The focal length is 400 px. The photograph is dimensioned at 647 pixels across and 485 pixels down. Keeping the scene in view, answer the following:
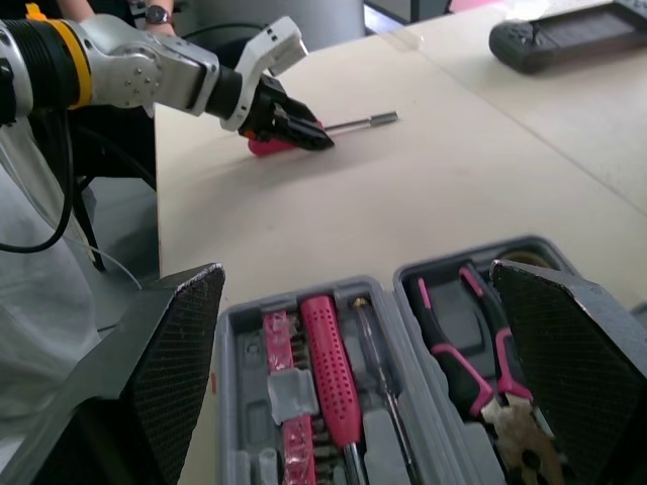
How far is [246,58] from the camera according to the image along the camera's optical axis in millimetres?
378

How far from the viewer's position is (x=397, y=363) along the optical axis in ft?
0.767

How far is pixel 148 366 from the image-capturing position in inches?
2.38

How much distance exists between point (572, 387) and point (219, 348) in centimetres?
22.6

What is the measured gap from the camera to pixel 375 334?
255mm

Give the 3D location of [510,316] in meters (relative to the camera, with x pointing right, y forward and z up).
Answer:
(0.044, 0.095, -0.018)

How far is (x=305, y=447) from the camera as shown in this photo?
8.38 inches

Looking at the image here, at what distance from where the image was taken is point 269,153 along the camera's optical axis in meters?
0.450

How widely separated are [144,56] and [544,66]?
464mm

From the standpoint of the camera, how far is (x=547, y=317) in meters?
0.079

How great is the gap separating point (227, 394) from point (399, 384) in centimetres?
10.3

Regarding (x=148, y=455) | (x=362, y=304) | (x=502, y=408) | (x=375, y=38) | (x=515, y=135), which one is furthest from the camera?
(x=375, y=38)

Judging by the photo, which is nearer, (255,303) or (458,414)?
(458,414)

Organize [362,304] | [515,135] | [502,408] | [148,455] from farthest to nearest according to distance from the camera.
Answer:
[515,135]
[362,304]
[502,408]
[148,455]

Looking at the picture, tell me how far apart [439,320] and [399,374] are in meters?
0.054

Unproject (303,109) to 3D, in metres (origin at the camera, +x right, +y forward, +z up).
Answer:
(-0.025, 0.427, 0.143)

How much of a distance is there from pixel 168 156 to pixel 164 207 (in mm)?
101

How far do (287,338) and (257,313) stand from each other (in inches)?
1.27

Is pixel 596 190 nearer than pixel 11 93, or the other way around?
pixel 11 93

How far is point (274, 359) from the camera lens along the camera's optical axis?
254mm

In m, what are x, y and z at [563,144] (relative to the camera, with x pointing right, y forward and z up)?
(0.239, 0.397, 0.098)

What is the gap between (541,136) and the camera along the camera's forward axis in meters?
0.411

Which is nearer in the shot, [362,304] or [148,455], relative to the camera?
[148,455]
